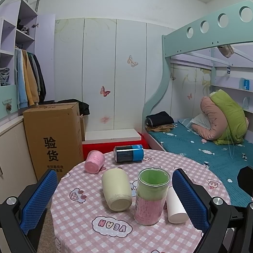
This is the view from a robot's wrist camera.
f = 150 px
[INFO] range to the cream cup near 116,193: 0.335 meters
[INFO] grip width for the pink cup near 94,161: 0.063 meters
[INFO] range to the white paper cup near 176,208: 0.285 meters
[INFO] the pink checked cloth near 114,246 depth from viewpoint: 0.245 meters
[INFO] the pink cup near 94,161 to the cream cup near 116,193 straight line: 0.192 meters
[INFO] the cardboard box near 54,139 ↔ the white paper cup near 176,208 distance: 1.055 meters
